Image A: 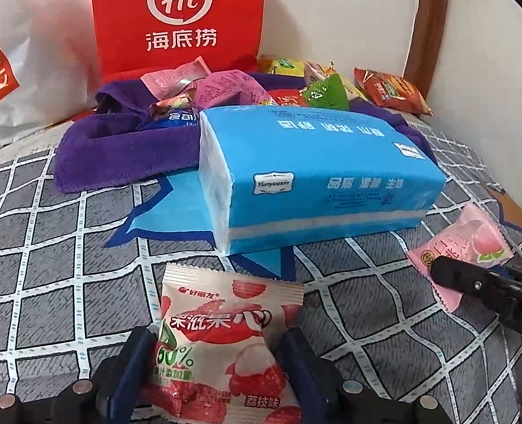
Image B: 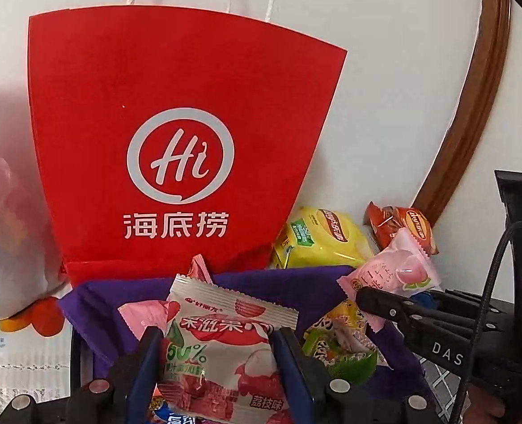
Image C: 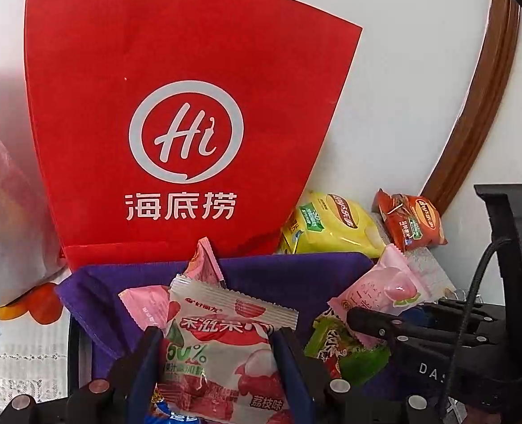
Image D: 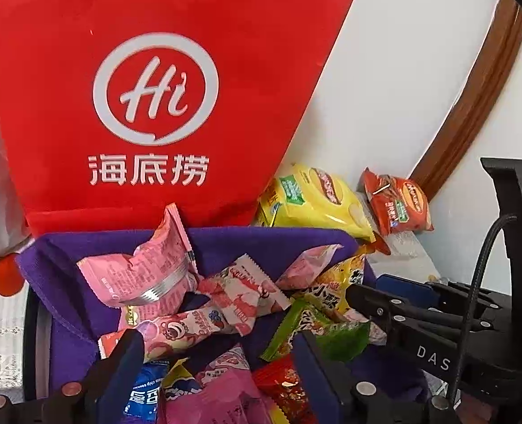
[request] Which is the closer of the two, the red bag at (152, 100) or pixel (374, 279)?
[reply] Closer: the red bag at (152, 100)
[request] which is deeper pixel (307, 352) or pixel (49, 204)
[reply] The farther one is pixel (49, 204).
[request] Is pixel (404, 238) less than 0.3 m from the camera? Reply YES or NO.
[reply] NO.
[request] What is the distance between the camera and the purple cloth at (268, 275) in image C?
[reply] Its depth is about 0.282 m.
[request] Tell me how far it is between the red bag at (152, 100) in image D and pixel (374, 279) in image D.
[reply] Approximately 0.287 m.
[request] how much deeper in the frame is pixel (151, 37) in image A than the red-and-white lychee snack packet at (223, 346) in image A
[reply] Pixel (151, 37) in image A sits 0.209 m further back.
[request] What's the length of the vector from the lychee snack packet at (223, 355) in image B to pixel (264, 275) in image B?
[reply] It's about 0.205 m.
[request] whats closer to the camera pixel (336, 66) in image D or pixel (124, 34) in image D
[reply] Pixel (124, 34) in image D is closest.
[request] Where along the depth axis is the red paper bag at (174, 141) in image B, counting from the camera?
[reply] That's 0.194 m.
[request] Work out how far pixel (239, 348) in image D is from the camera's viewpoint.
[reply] Estimated at 0.179 m.
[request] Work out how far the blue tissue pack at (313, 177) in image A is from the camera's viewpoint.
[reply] 0.128 m or so.
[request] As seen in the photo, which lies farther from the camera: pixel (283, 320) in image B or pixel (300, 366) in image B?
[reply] The more distant is pixel (283, 320) in image B.
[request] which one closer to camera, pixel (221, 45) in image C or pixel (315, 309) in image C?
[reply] Pixel (221, 45) in image C, by the look of it.
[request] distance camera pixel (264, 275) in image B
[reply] Somewhere near 0.293 m.
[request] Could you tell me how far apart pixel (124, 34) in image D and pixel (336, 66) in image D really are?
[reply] My estimate is 0.279 m.
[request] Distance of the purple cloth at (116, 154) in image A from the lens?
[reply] Roughly 0.172 m from the viewpoint.
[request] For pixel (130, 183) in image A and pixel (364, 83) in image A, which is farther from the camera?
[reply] That's pixel (364, 83) in image A.
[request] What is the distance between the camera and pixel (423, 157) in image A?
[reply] Estimated at 0.170 m.
